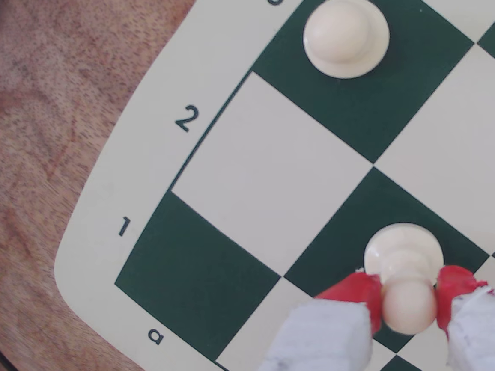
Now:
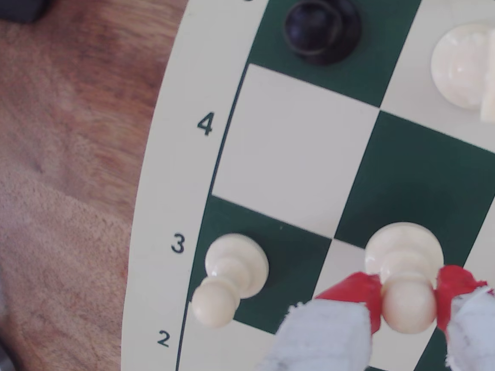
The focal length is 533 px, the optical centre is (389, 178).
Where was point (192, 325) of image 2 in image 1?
[236, 103]
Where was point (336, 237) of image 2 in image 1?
[479, 37]
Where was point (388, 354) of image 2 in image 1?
[478, 214]
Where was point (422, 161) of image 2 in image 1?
out of view
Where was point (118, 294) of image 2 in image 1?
[149, 43]
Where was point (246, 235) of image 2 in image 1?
[373, 0]
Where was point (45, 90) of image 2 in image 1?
out of view
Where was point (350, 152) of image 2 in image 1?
out of view
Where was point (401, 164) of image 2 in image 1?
out of view
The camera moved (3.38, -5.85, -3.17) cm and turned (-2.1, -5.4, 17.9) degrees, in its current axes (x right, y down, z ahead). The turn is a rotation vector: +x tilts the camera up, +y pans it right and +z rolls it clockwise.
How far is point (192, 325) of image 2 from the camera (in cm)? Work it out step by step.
Match in image 1: (236, 103)
Lens distortion: too large to triangulate
Estimated depth ≈ 15.2 cm
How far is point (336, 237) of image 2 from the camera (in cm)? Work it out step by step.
Match in image 1: (479, 37)
Lens distortion: too large to triangulate
Estimated depth ≈ 14.3 cm
